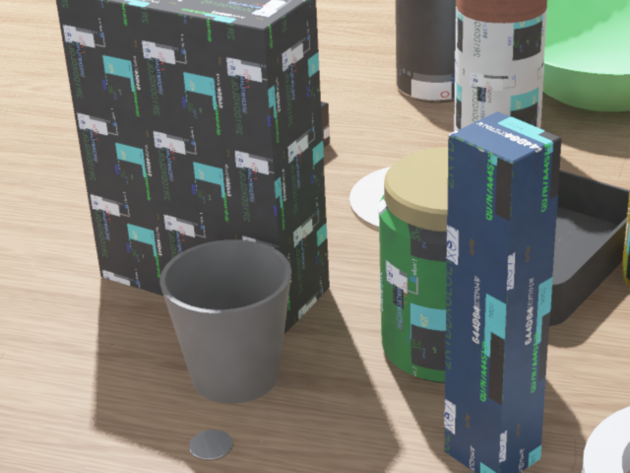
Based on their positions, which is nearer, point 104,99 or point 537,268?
point 537,268

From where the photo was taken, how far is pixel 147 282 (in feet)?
2.838

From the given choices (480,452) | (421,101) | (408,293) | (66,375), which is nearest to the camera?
(480,452)

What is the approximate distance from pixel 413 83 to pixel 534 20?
174 millimetres

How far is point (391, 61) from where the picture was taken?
3.872 feet

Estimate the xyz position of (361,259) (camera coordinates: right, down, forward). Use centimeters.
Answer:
(3.3, 1.6, 89.3)

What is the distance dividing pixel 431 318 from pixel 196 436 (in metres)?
0.155

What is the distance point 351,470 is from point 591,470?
13.3cm

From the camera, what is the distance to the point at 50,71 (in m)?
1.196

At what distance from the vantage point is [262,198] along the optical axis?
772 mm

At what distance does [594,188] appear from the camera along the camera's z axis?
910 mm

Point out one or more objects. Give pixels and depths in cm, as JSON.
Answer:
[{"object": "cup", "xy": [235, 337], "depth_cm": 72.7}, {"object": "coin", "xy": [211, 444], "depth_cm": 72.9}]

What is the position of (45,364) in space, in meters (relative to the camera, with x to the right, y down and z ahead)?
(-0.173, 0.082, 0.805)

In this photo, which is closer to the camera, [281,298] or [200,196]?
[281,298]

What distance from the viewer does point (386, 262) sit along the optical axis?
2.451ft

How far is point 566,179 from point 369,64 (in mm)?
312

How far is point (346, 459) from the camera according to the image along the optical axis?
716mm

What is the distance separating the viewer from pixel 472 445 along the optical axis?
693 millimetres
